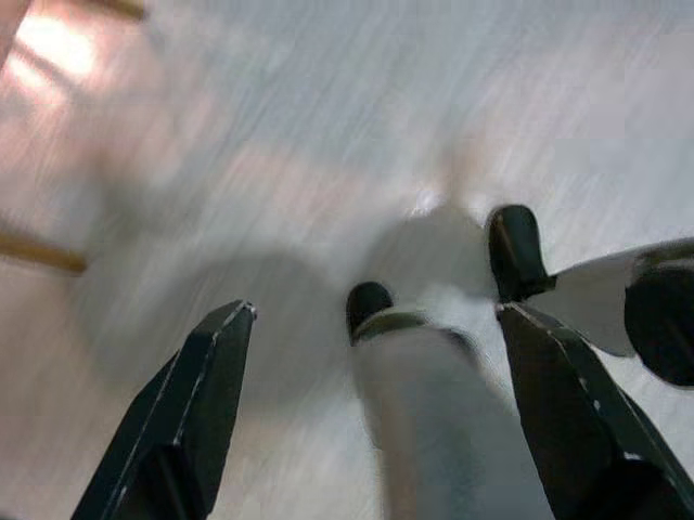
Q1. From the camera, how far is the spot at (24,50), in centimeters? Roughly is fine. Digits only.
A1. 61

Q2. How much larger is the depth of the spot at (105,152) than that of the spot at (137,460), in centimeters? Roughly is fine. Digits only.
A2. 55

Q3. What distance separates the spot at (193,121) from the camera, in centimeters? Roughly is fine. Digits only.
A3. 62

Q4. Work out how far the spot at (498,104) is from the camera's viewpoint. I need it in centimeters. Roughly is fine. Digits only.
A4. 63

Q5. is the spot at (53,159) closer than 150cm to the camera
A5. Yes

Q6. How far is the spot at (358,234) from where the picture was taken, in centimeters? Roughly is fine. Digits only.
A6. 64

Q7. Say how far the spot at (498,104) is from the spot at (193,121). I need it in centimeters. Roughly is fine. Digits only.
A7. 43

